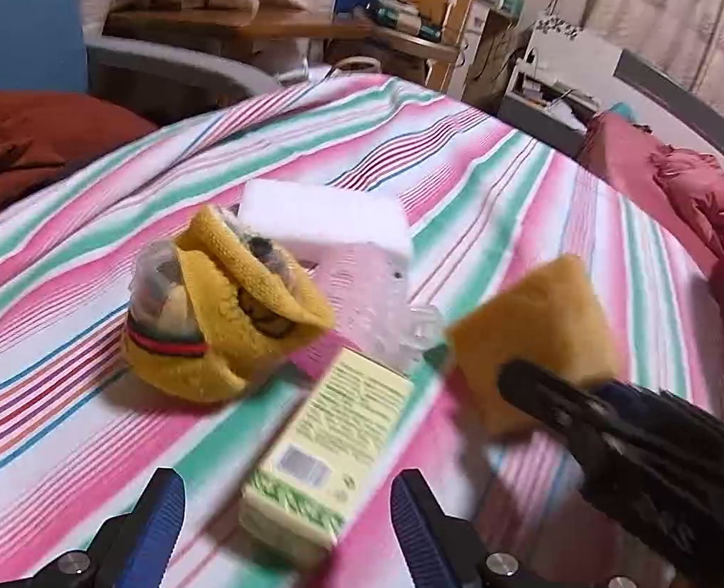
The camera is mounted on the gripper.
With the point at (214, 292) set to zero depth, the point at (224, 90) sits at 41 cm.
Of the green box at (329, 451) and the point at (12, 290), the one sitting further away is the point at (12, 290).
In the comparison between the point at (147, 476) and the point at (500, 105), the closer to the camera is the point at (147, 476).
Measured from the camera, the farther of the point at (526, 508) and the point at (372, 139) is the point at (372, 139).
